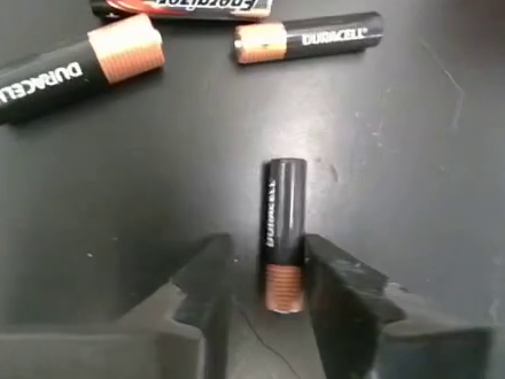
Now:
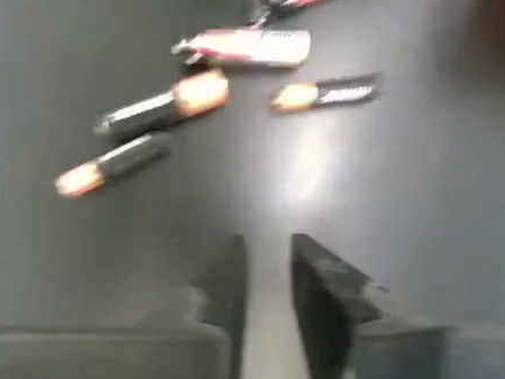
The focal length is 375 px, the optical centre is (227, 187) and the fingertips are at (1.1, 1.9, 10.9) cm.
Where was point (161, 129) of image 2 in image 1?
[72, 104]
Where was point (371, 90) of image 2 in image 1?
[371, 32]
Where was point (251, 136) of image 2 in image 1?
[206, 103]
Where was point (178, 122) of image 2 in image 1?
[95, 94]
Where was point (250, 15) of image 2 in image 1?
out of view
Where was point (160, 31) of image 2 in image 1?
out of view
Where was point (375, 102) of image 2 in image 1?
[379, 50]
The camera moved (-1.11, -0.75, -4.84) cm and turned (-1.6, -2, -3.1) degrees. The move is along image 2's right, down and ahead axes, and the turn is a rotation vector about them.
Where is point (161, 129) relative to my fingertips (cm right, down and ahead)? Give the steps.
In image 1: (72, 104)
Lens distortion: small
Corrected for the turn = (72, 104) rotated by (1.6, 2, 3.1) degrees = (91, 86)
Parallax in x = 91 - 161 = -70 px
Pixels from centre = 91 - 227 = -136 px
Depth = (focal length * move right - pixels from centre * move ahead) / parallax = (375 * (-1.11) - (-136) * (-4.84)) / (-70) = (-416.25 - 658.24) / (-70) = -1074.49 / (-70) = 15.3 cm
Right of the camera = (x - centre x) * depth / focal length = (161 - 227) * 15.3 / 375 = -2.7 cm
Down from the camera = (y - centre y) * depth / focal length = (129 - 187) * 15.3 / 375 = -2.4 cm
Offset = (right, down, depth) - fingertips = (-2.7, -2.4, 15.3) - (1.1, 1.9, 10.9) = (-3.8, -4.3, 4.4) cm
Between the fingers? no
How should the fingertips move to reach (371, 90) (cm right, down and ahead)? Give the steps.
In image 1: (371, 32)
Lens distortion: small
Corrected for the turn = (371, 32) rotated by (1.6, 2, 3.1) degrees = (397, 26)
Parallax in y = 26 - 90 = -64 px
Pixels from centre = 26 - 187 = -161 px
Depth = (focal length * move down - pixels from centre * move ahead) / parallax = (375 * (-0.75) - (-161) * (-4.84)) / (-64) = (-281.25 - 779.24) / (-64) = -1060.49 / (-64) = 16.6 cm
Right of the camera = (x - centre x) * depth / focal length = (371 - 227) * 16.6 / 375 = 6.4 cm
Down from the camera = (y - centre y) * depth / focal length = (90 - 187) * 16.6 / 375 = -4.3 cm
Offset = (right, down, depth) - fingertips = (6.4, -4.3, 16.6) - (1.1, 1.9, 10.9) = (5.3, -6.2, 5.7) cm
Between the fingers? no
